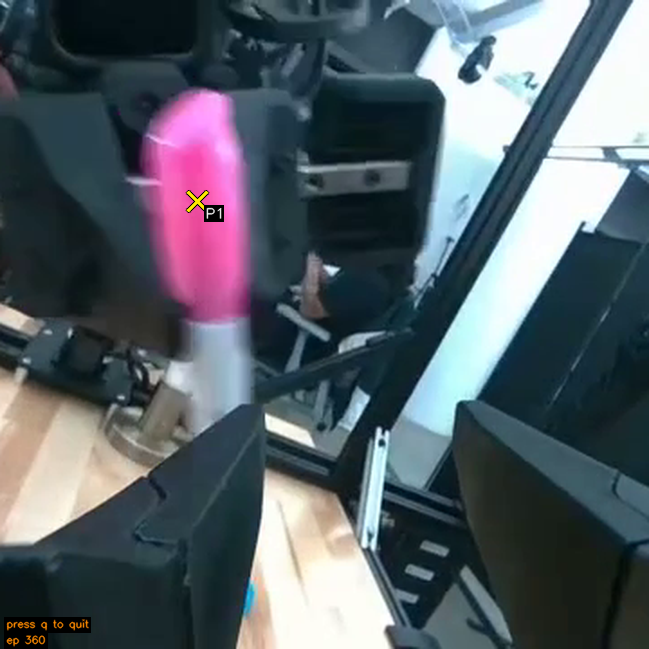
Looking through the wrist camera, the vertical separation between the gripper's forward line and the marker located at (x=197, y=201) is 0.043m up.
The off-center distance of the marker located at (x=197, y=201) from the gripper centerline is 0.029m left.
